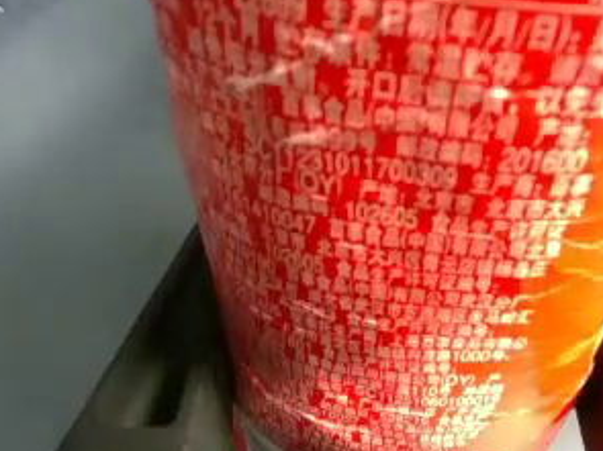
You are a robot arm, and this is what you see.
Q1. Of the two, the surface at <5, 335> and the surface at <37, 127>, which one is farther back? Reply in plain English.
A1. The farther one is the surface at <37, 127>.

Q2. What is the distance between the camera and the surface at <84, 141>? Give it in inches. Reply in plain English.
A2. It's 9.6 in away.

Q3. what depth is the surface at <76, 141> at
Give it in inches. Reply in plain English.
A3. I'd say 9.6 in.

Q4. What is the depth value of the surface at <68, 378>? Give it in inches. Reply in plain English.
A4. Somewhere near 7.4 in.

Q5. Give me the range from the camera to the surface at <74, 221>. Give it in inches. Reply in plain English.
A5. The depth is 8.8 in.

